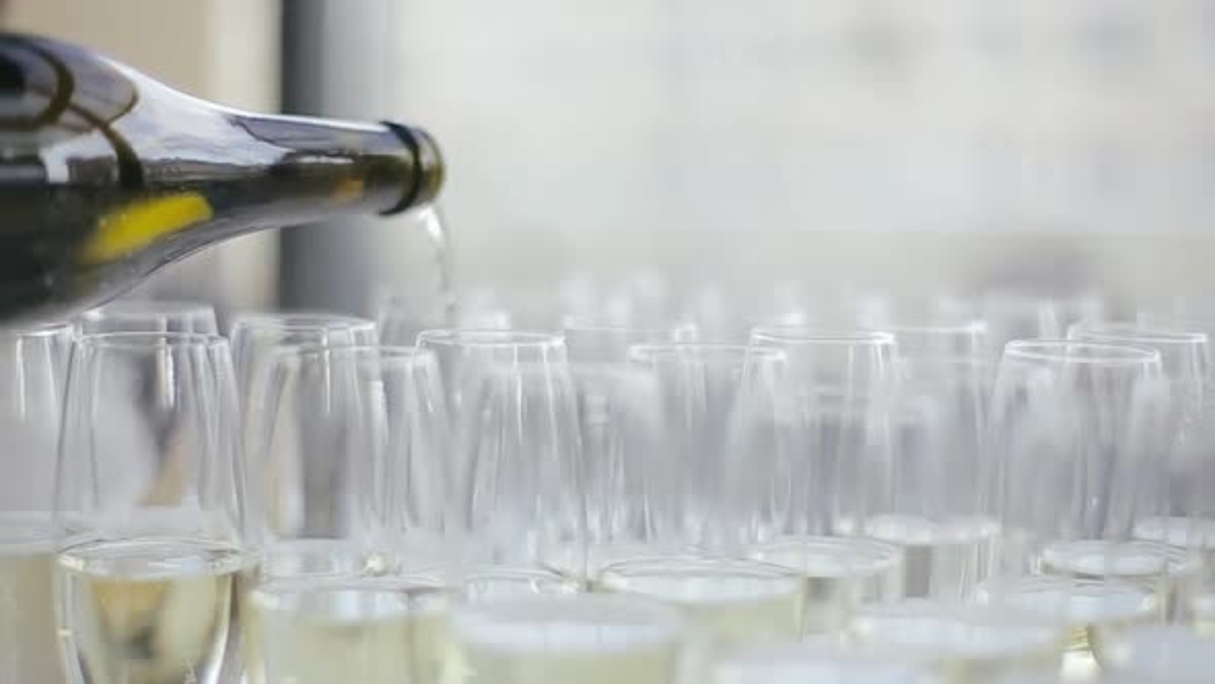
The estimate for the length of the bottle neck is 9.7 centimetres.
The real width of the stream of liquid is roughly 0.6 centimetres.
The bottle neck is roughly 3.5 centimetres across.
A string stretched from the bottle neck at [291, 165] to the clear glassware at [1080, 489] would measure 28.2 centimetres.
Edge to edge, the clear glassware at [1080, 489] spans 5.0 centimetres.
